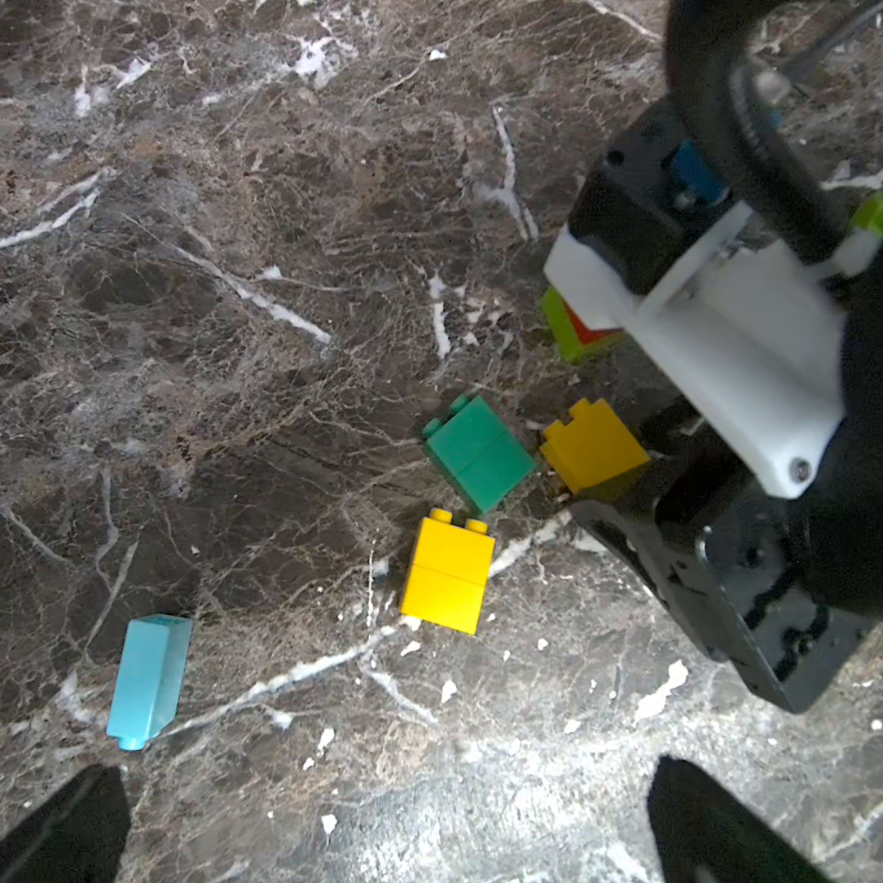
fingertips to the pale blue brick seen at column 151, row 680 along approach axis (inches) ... 3.4
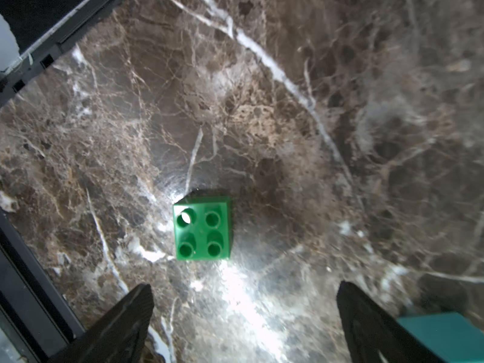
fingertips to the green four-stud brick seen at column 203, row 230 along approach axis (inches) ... 1.1
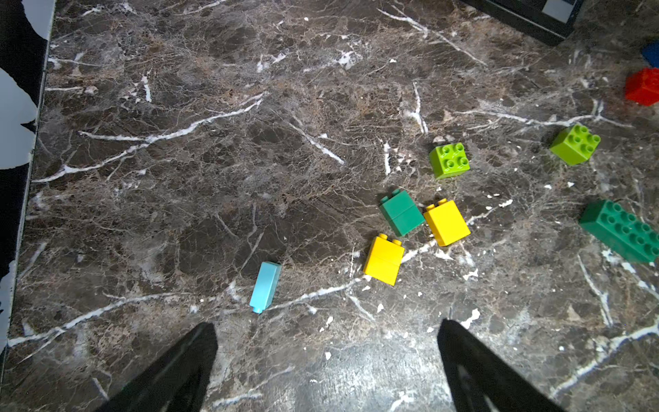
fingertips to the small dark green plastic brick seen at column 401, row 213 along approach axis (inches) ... 6.2
